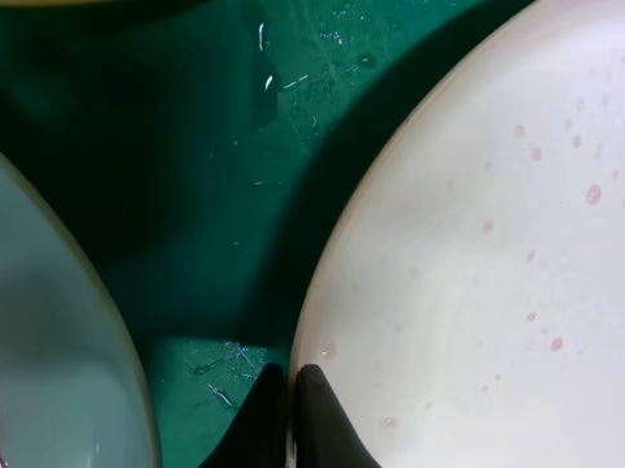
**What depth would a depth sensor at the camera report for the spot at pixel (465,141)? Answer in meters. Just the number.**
0.103

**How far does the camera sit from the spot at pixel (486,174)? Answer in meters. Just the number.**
0.107

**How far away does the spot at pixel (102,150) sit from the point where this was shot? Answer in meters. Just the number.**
0.083

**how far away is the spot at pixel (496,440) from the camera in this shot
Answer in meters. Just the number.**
0.134

